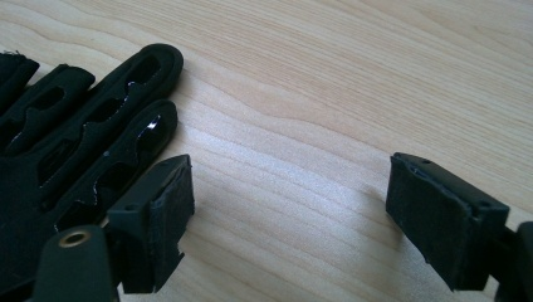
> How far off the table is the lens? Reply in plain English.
The camera is 0.103 metres above the table.
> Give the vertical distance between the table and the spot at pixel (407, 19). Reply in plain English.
The spot at pixel (407, 19) is 0.000 metres above the table.
